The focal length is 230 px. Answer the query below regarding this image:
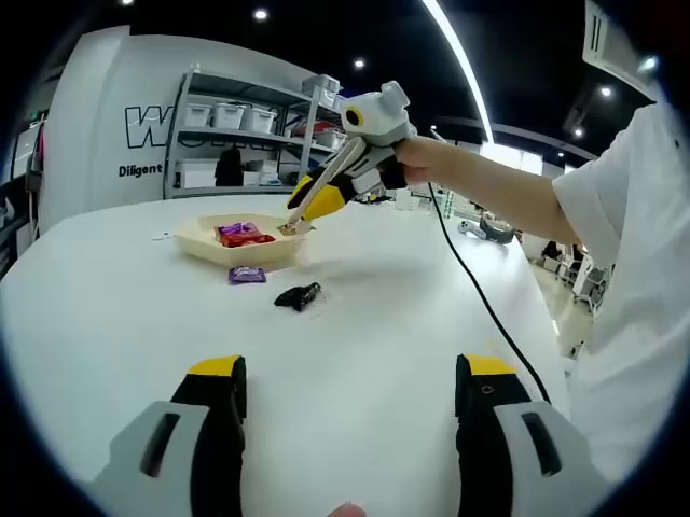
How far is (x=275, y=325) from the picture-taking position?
176 mm

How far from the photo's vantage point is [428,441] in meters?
0.092

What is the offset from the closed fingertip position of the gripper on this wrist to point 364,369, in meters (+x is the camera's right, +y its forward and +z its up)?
(0.013, 0.021, -0.027)

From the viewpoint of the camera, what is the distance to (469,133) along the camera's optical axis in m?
4.244

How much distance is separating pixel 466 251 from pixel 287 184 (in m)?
2.682

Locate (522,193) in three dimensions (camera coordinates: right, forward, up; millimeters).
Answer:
(238, 239, 91)

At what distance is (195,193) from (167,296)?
6.787 feet

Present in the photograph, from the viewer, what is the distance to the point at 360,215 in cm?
81.3

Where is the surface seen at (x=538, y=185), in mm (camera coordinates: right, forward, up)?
(264, 226, 103)

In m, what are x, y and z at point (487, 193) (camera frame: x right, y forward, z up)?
(0.192, 0.267, 0.092)

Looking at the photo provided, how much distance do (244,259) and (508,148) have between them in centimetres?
591.4

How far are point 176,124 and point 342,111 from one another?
2037 millimetres

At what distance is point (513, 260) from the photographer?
562 mm

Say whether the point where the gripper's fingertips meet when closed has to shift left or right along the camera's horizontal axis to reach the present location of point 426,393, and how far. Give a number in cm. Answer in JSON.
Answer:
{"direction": "right", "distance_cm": 5.4}

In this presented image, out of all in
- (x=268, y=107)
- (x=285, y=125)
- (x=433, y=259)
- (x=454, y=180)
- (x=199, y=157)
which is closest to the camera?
(x=454, y=180)

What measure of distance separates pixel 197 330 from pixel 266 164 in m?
2.773

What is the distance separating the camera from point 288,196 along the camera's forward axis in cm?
107.7

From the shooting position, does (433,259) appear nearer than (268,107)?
Yes

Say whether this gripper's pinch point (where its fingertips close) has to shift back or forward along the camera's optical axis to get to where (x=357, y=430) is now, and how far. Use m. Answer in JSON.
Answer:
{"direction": "back", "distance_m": 0.026}

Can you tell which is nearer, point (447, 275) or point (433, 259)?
point (447, 275)

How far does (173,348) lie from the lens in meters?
0.119

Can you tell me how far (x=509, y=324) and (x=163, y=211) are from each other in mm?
838

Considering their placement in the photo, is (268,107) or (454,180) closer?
(454,180)

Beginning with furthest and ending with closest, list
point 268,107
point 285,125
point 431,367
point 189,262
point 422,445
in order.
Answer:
point 285,125, point 268,107, point 189,262, point 431,367, point 422,445

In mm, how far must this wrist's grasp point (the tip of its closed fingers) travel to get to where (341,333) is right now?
59

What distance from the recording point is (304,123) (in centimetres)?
270.1

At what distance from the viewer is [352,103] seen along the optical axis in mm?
227
